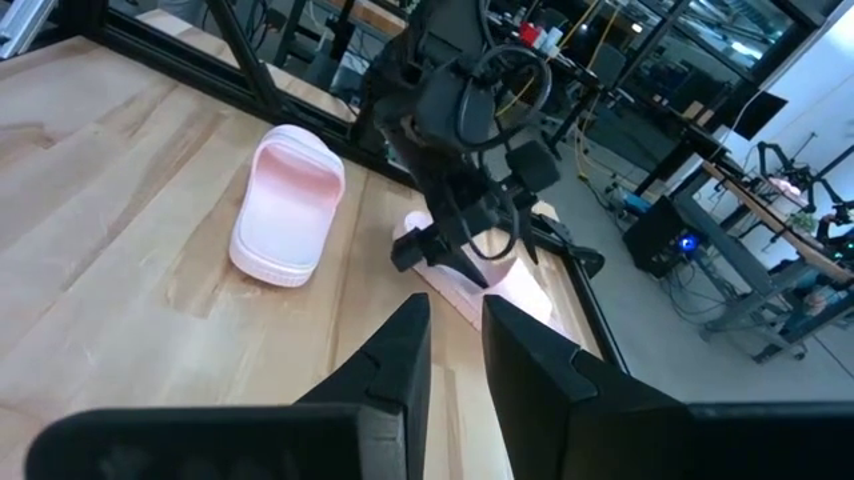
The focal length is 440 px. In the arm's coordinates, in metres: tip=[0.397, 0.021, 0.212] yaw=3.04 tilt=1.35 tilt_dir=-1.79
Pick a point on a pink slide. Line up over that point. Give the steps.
Pink slide: at (295, 191)
Spot straight below the gripper: below the picture
Offset right in the picture ≈ -0.064 m
Offset up in the picture ≈ 0.325 m
Picture right, in the arm's axes = (cos(yaw), sin(yaw)) = (cos(3.04), sin(3.04)) = (-0.995, 0.101)
Picture up, in the arm's axes = (-sin(yaw), cos(yaw)) = (-0.101, -0.995)
Move = offset right * picture right + offset up * picture up = -0.064 * (-0.995, 0.101) + 0.325 * (-0.101, -0.995) = (0.031, -0.330) m
Goal = tip + move = (0.397, 0.021) + (0.031, -0.330) = (0.428, -0.309) m
Length of the move = sqrt(0.031^2 + (-0.330)^2) = 0.331 m
Already lined up (within 0.02 m)? 0.331 >= 0.02, so no
